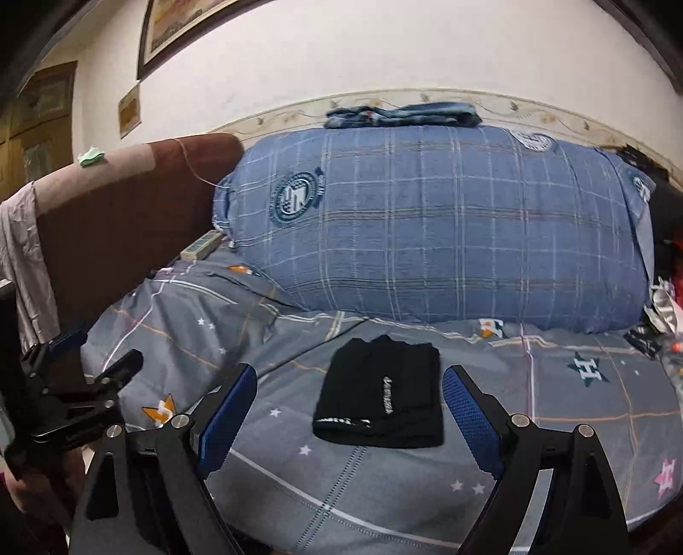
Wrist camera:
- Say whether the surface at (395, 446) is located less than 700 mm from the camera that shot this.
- Yes.
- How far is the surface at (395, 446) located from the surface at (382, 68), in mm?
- Straight line: 996 mm.
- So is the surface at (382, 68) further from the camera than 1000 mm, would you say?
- No.
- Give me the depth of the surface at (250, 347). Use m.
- Approximately 0.539 m.
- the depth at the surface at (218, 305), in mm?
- Somewhere near 534 mm.
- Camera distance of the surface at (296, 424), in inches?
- It's 14.3 in away.
